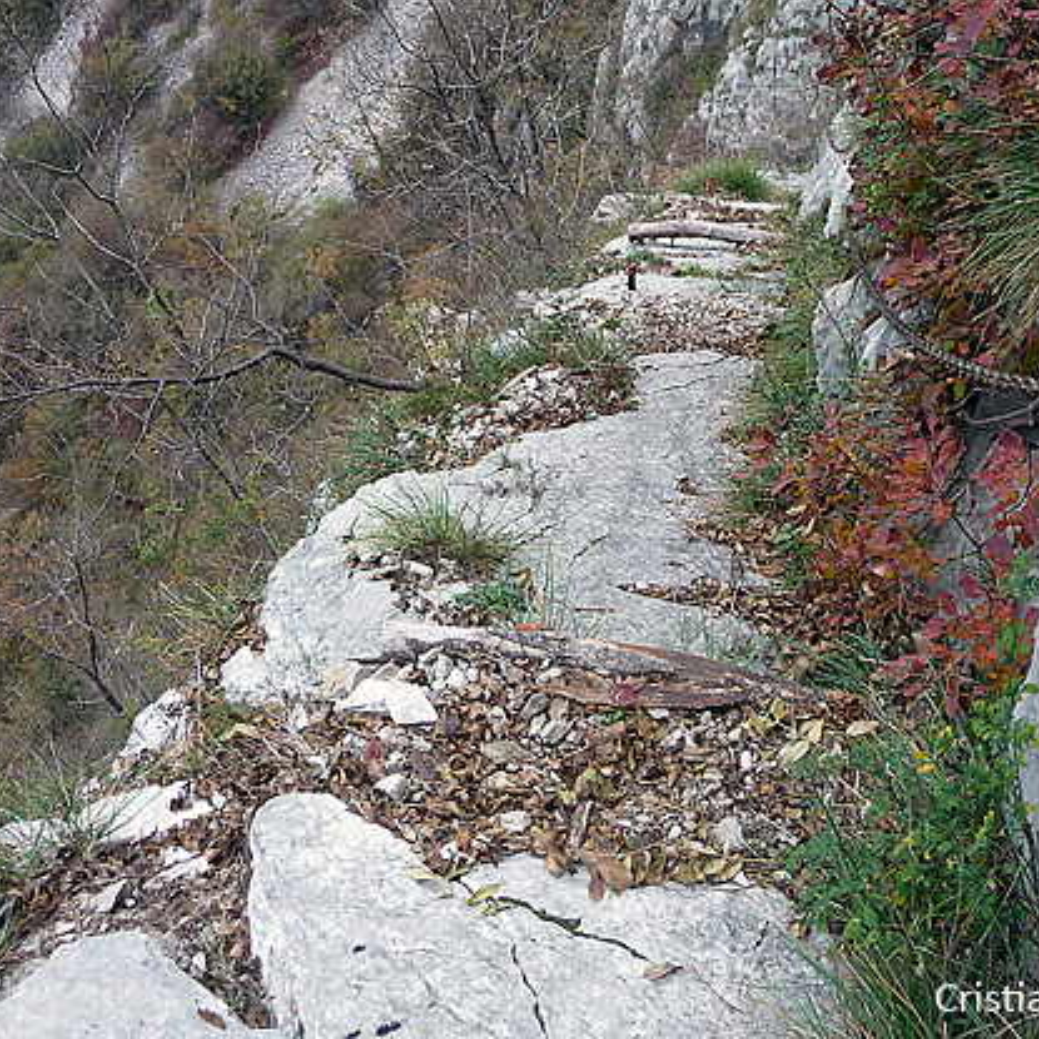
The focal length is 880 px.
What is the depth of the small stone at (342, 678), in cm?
293.6
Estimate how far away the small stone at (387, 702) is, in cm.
276.4
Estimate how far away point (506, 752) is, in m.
2.572
